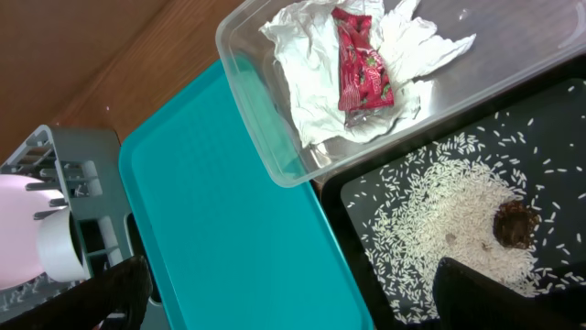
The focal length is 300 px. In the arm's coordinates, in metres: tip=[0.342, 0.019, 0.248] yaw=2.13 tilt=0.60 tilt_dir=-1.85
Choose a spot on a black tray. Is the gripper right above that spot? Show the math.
Black tray: at (542, 94)
Spot straight below the gripper: (387, 197)
Gap right in the picture ≈ 0.135 m
Gap up in the picture ≈ 0.101 m
Picture right, in the arm's axes = (cos(yaw), sin(yaw)) = (cos(2.13), sin(2.13)) = (-0.531, 0.848)
Picture up, in the arm's axes = (-sin(yaw), cos(yaw)) = (-0.848, -0.531)
Move = gap right * picture right + gap up * picture up = 0.135 * (-0.531, 0.848) + 0.101 * (-0.848, -0.531) = (-0.157, 0.061) m
New position = tip + move = (0.342, 0.019) + (-0.157, 0.061) = (0.185, 0.080) m
Distance to move = sqrt((-0.157)^2 + 0.061^2) = 0.168 m
Lined up (within 0.02 m)? 0.168 >= 0.02, so no
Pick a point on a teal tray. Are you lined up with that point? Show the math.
Teal tray: at (251, 270)
Spot straight below the gripper: (387, 197)
Gap right in the picture ≈ -0.175 m
Gap up in the picture ≈ -0.108 m
Picture right, in the arm's axes = (cos(yaw), sin(yaw)) = (cos(2.13), sin(2.13)) = (-0.531, 0.848)
Picture up, in the arm's axes = (-sin(yaw), cos(yaw)) = (-0.848, -0.531)
Move = gap right * picture right + gap up * picture up = -0.175 * (-0.531, 0.848) + (-0.108) * (-0.848, -0.531) = (0.185, -0.091) m
New position = tip + move = (0.342, 0.019) + (0.185, -0.091) = (0.527, -0.072) m
Distance to move = sqrt(0.185^2 + (-0.091)^2) = 0.206 m
Lined up (within 0.02 m)? 0.206 >= 0.02, so no
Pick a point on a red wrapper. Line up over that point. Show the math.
Red wrapper: at (364, 83)
Spot straight below the gripper: (387, 197)
Gap right in the picture ≈ -0.017 m
Gap up in the picture ≈ 0.114 m
Picture right, in the arm's axes = (cos(yaw), sin(yaw)) = (cos(2.13), sin(2.13)) = (-0.531, 0.848)
Picture up, in the arm's axes = (-sin(yaw), cos(yaw)) = (-0.848, -0.531)
Move = gap right * picture right + gap up * picture up = -0.017 * (-0.531, 0.848) + 0.114 * (-0.848, -0.531) = (-0.088, -0.075) m
New position = tip + move = (0.342, 0.019) + (-0.088, -0.075) = (0.254, -0.056) m
Distance to move = sqrt((-0.088)^2 + (-0.075)^2) = 0.116 m
Lined up before moving (within 0.02 m)? 0.116 >= 0.02, so no
